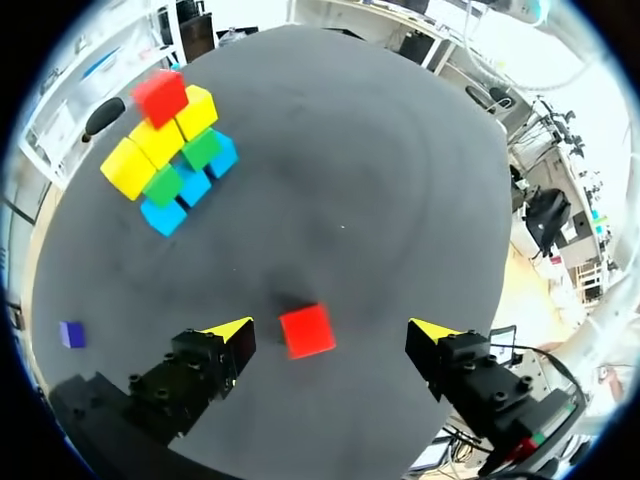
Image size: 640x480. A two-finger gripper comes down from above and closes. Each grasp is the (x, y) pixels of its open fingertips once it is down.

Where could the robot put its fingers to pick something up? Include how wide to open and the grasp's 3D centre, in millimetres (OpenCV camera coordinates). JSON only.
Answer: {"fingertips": [[272, 337], [337, 318]], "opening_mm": 51, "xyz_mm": [-18, 63, 148]}

